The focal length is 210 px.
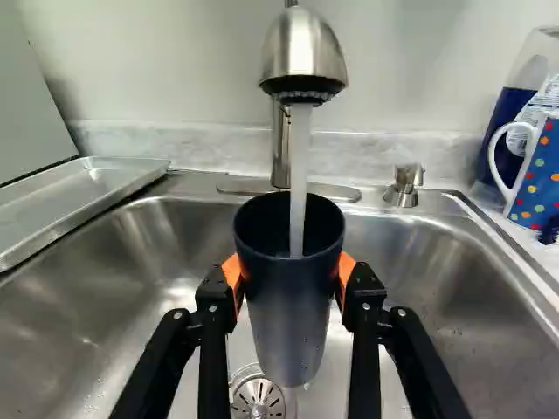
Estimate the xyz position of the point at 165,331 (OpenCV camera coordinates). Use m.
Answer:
(-0.065, 0.060, 0.110)

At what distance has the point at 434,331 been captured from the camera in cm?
32.7

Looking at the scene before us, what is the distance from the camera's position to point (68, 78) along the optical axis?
437 millimetres

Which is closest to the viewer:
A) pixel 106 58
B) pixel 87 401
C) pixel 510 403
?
pixel 510 403

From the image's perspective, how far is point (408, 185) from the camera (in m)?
0.326

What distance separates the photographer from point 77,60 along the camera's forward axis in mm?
414

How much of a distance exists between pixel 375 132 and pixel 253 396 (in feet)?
1.579

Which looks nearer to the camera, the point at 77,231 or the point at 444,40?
the point at 77,231

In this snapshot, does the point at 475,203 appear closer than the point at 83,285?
No

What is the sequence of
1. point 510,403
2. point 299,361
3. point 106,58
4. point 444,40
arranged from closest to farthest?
point 299,361
point 510,403
point 444,40
point 106,58

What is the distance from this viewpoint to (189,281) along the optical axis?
429 mm

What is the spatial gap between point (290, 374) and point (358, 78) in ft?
1.421

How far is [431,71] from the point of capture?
0.340m

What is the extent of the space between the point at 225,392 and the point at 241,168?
41.6cm

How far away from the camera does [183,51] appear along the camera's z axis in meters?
0.381

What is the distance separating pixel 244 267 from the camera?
120 mm

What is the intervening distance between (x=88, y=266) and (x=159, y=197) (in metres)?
0.143

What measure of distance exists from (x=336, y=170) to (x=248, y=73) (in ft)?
0.806

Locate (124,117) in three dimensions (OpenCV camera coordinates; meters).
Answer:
(-0.367, -0.226, 0.466)

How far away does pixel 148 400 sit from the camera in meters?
0.082

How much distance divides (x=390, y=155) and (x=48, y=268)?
546 mm

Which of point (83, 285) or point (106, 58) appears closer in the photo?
point (83, 285)

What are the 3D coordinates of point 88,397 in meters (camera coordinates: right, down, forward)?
(-0.283, 0.257, 0.283)
